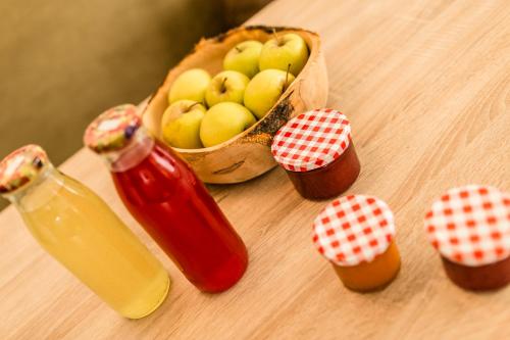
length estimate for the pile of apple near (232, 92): 7.9 inches
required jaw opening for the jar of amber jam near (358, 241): 2.8 inches
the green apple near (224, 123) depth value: 34.7 inches
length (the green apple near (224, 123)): 2.5 inches
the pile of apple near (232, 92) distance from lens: 36.5 inches
